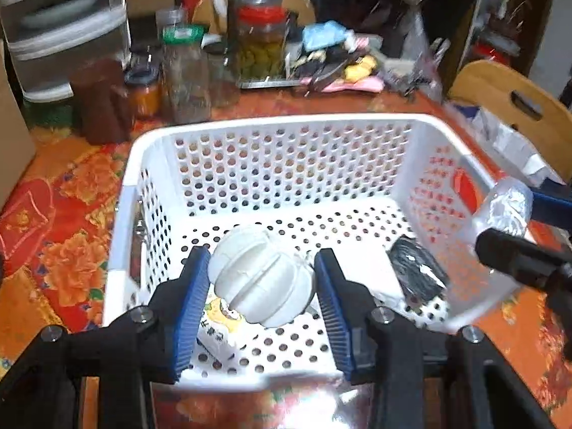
Is the white ribbed soft ball less than 0.65 inches in width?
[A] Yes
[B] No

B

Moving the small printed pack horizontally to reach the pouch: right or left?
[A] left
[B] right

B

I need the image direction: is the white ribbed soft ball up or down from the pouch in this shot?
[A] up
[B] down

B

Compared to the pouch, does the white ribbed soft ball lie to the left or the right in this wrist-camera image?
[A] left
[B] right

A

Which way along the image's horizontal axis does the pouch need to go to meet the white perforated basket seen at x=270, y=123? Choose left or right.
[A] left
[B] right

A

Is the white perforated basket seen at x=270, y=123 closer to the camera or farther from it than the white ribbed soft ball?
[A] closer
[B] farther

B

